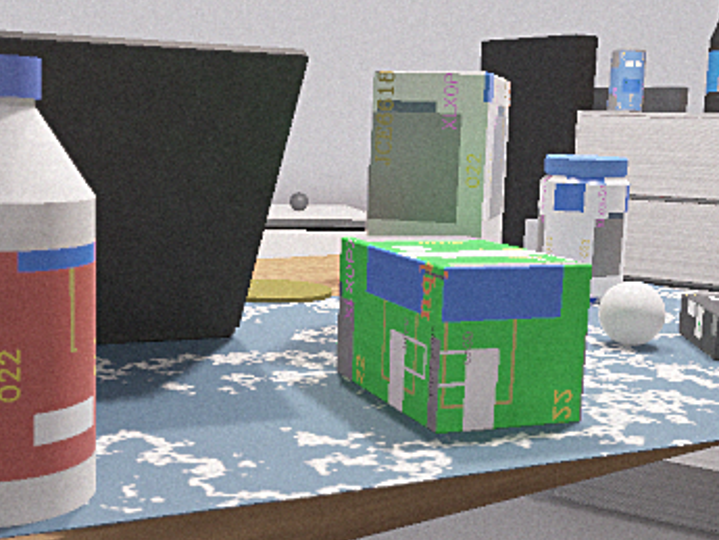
**Question:** Are the camera and the box near x=463, y=330 separated by more than 100 cm?
(1) Yes (2) No
**Answer:** (2)

**Question:** Are the camera and the coaster near x=286, y=292 separated by more than 200 cm?
(1) No (2) Yes
**Answer:** (1)

**Question:** Are the camera and the point at x=253, y=453 separated by more than 90 cm?
(1) No (2) Yes
**Answer:** (1)

